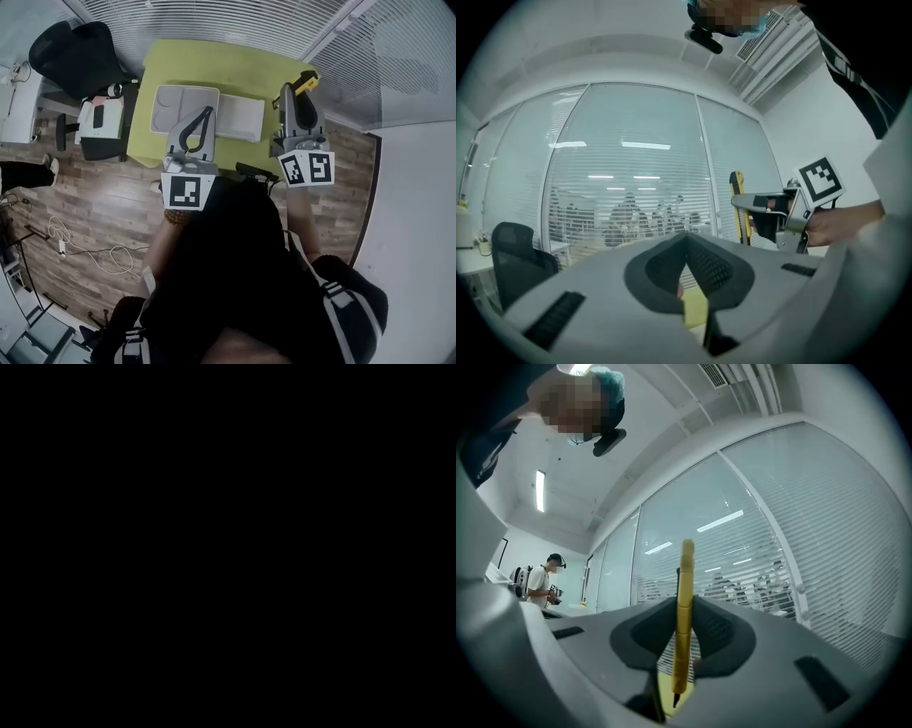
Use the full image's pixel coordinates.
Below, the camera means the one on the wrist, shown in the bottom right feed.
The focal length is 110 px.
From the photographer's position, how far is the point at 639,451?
1.452 metres

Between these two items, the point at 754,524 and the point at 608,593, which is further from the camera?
the point at 608,593

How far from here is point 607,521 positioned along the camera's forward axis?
7.078ft

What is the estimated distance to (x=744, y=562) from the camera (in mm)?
446

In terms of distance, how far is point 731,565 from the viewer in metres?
0.477

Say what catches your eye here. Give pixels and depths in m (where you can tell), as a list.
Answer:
- knife (684, 614): 0.094 m
- distant person (544, 577)

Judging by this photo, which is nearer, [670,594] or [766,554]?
[766,554]

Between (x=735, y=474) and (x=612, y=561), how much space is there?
1.617 metres

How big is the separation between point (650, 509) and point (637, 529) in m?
0.256

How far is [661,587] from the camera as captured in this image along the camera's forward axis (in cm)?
68.1

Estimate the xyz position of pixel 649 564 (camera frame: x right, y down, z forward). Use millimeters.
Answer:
(-282, 160, 826)

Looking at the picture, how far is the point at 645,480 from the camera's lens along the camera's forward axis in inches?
61.74

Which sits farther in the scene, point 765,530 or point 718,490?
point 718,490

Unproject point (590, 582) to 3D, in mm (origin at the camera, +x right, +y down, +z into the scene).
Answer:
(-2042, 825, 1833)

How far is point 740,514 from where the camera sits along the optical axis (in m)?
0.524

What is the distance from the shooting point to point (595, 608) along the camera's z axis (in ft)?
4.225

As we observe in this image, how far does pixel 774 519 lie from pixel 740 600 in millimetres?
395

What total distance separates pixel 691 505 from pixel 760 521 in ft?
1.544
